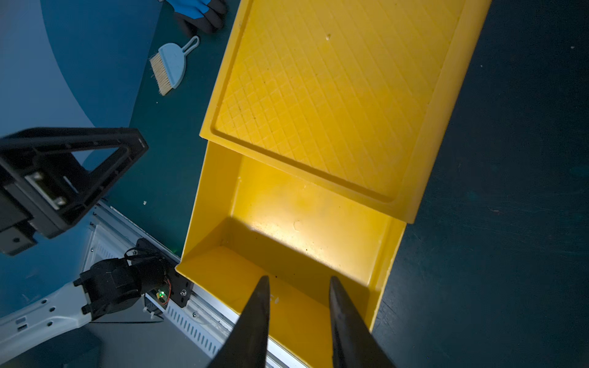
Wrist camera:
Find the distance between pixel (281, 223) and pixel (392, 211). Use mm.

147 millimeters

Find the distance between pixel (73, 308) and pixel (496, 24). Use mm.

775 millimeters

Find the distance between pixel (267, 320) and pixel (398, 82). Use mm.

151 millimeters

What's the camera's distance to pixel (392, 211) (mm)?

130 millimeters

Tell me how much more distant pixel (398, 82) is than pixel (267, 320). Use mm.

50 millimeters

